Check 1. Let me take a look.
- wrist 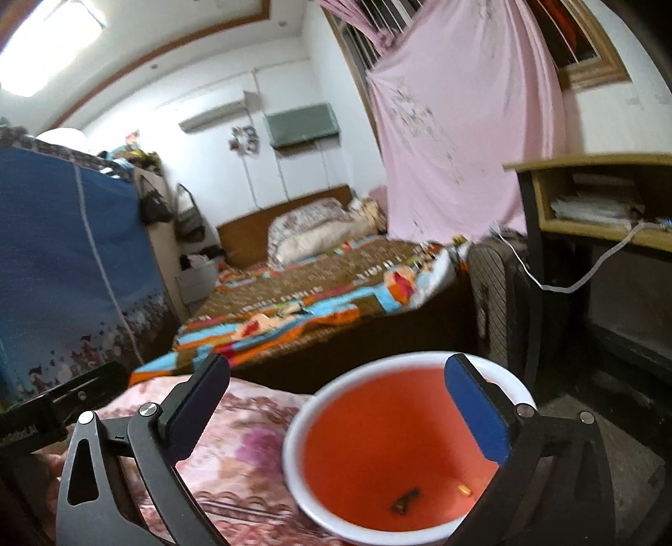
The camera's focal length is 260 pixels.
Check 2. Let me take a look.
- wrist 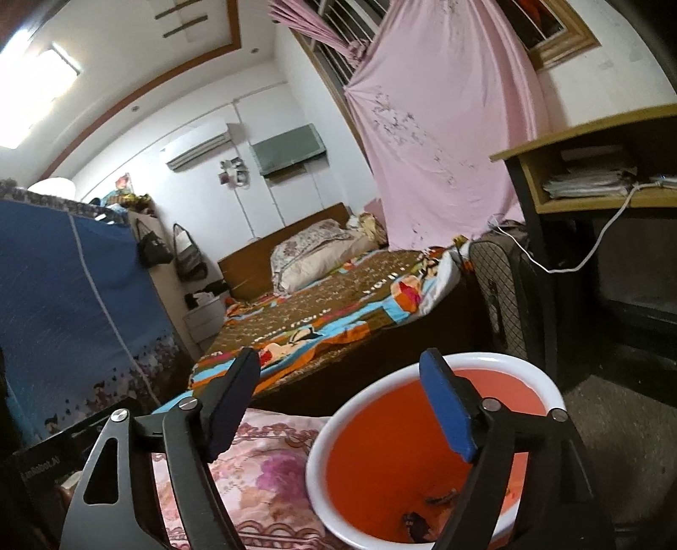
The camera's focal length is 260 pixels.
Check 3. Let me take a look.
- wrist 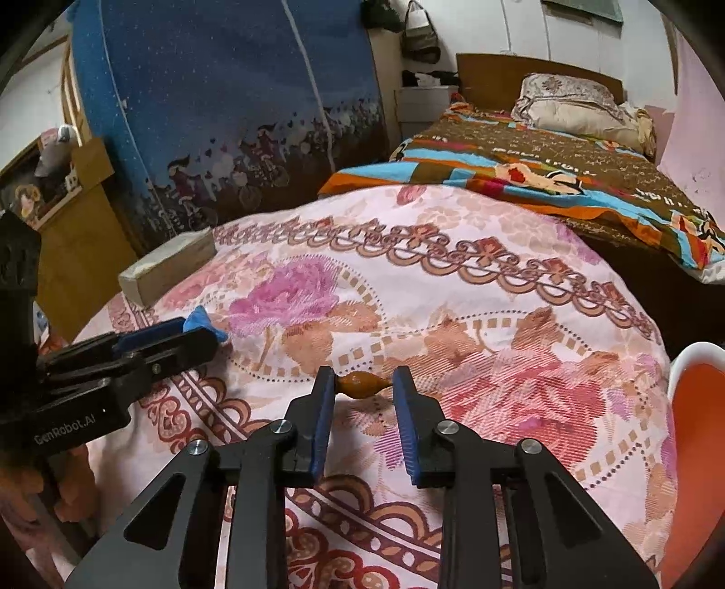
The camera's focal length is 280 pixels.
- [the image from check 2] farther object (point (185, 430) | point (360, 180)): point (360, 180)
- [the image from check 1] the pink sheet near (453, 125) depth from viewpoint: 93.7 centimetres
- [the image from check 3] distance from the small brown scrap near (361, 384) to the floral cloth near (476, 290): 8.4 centimetres
